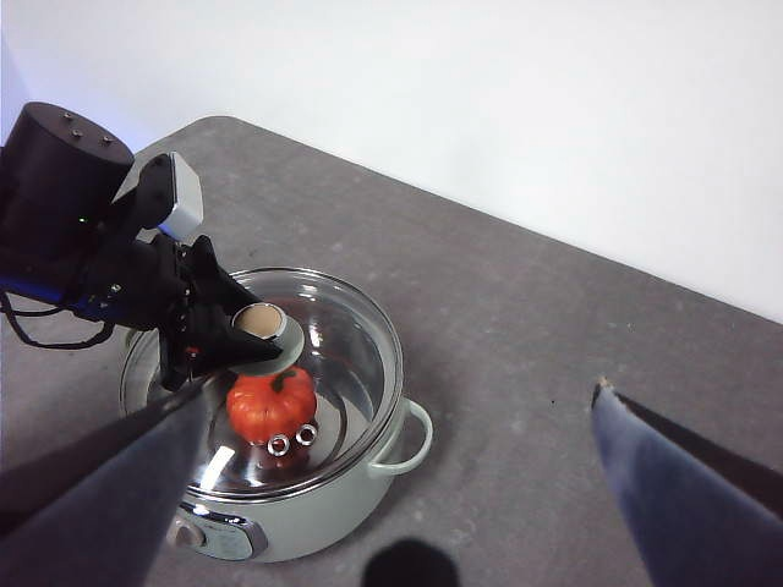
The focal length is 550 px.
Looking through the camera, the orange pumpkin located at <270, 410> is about nineteen inches away.
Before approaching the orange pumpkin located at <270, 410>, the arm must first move four inches left and eight inches down.
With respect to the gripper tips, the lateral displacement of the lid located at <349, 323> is two inches left.
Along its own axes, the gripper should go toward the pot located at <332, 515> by two inches left and ten inches down.
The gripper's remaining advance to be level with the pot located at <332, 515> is nine inches.
